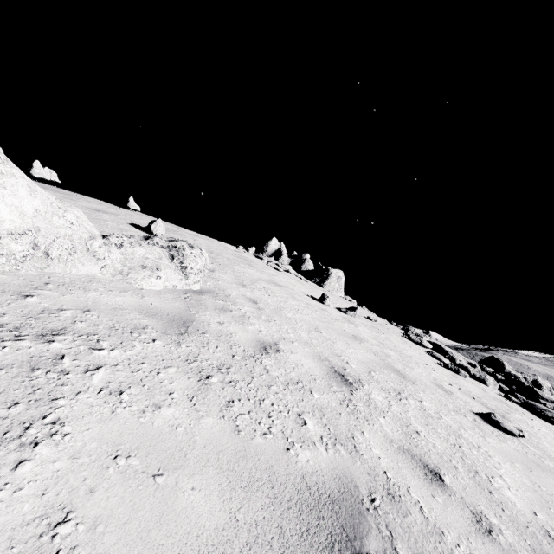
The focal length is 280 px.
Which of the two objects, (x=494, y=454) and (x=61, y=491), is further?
(x=494, y=454)

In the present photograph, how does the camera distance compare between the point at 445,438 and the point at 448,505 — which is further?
the point at 445,438

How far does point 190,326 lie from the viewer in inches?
134

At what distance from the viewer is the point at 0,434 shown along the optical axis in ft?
4.11

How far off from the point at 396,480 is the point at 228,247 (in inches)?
655

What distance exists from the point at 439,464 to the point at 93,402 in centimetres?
284

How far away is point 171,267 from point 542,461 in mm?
6036

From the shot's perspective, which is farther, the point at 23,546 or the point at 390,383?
the point at 390,383

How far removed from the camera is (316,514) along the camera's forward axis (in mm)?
1474

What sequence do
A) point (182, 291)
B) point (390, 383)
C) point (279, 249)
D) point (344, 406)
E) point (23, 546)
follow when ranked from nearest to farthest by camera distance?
point (23, 546), point (344, 406), point (390, 383), point (182, 291), point (279, 249)

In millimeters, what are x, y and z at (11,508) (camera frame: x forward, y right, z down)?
(1007, -964, 842)

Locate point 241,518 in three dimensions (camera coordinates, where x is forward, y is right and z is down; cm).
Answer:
(130, -16, 113)

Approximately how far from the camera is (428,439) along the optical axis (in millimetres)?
2900

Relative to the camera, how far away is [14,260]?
3082 millimetres

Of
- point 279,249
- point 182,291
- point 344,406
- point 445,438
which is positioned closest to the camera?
point 344,406

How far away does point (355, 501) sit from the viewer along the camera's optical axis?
1666 millimetres

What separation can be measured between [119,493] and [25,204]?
352 centimetres

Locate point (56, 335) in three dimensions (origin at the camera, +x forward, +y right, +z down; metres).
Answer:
(2.16, -1.72, 0.46)

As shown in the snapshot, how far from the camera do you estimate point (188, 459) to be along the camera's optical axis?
151 centimetres

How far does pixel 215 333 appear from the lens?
351 cm

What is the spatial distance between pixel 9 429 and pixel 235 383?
150 cm

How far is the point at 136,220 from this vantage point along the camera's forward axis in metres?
11.0

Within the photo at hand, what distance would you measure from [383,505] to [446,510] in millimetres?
564
